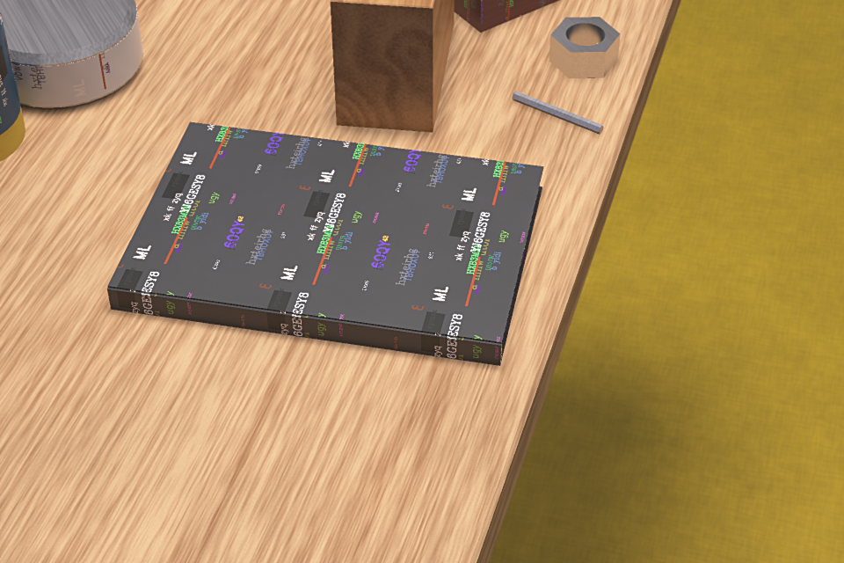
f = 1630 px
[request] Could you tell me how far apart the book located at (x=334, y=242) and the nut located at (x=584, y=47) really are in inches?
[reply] The distance is about 7.6 inches.
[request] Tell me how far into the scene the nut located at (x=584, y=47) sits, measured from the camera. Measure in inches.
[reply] The camera is 33.7 inches from the nut located at (x=584, y=47).
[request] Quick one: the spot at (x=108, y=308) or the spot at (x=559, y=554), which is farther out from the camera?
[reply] The spot at (x=559, y=554) is the more distant one.
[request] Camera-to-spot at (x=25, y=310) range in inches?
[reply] Its depth is about 29.1 inches.
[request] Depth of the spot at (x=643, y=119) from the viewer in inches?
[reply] That's 85.2 inches.
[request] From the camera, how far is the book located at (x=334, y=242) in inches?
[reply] The depth is 29.5 inches.
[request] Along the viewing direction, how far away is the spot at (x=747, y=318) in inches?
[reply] The depth is 74.5 inches.
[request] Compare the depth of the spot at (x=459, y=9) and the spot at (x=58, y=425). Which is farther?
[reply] That's the spot at (x=459, y=9).
